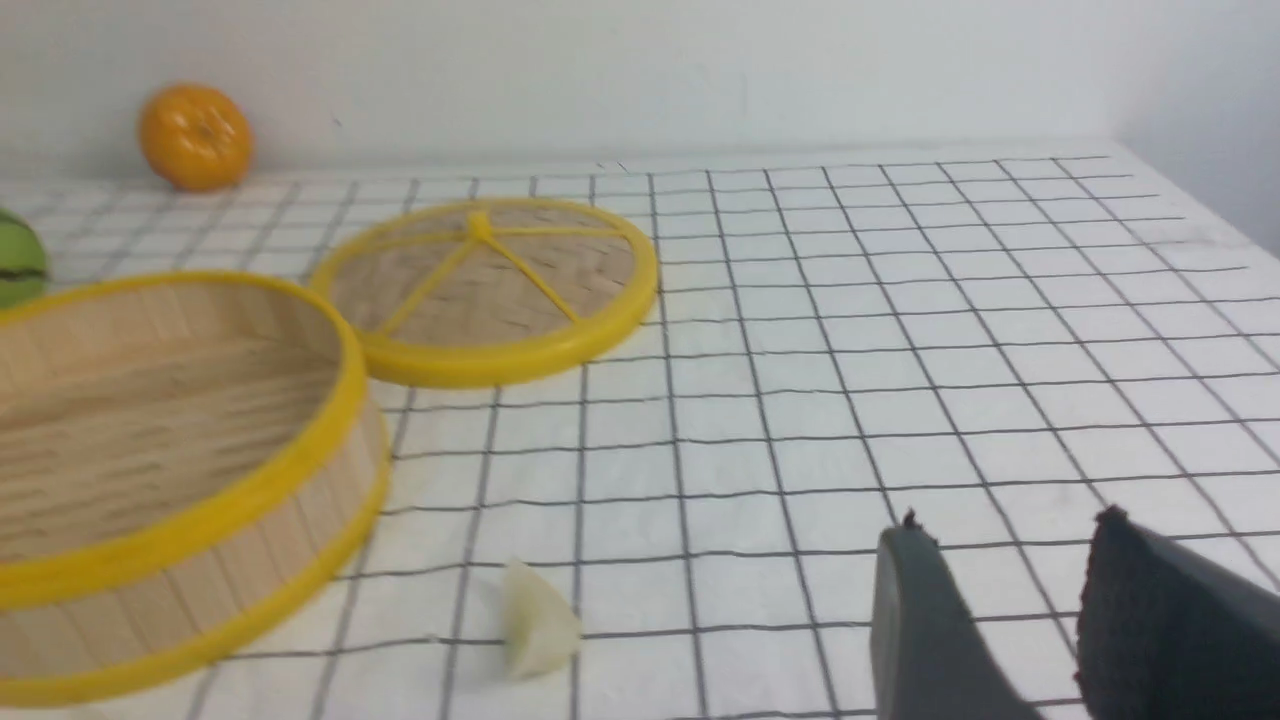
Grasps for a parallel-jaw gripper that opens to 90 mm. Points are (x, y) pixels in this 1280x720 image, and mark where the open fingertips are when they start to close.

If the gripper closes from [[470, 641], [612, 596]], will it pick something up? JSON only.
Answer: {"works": true}

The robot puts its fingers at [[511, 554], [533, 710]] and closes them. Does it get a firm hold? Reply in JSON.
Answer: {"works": true}

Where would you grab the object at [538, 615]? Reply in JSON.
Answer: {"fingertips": [[533, 555], [542, 703]]}

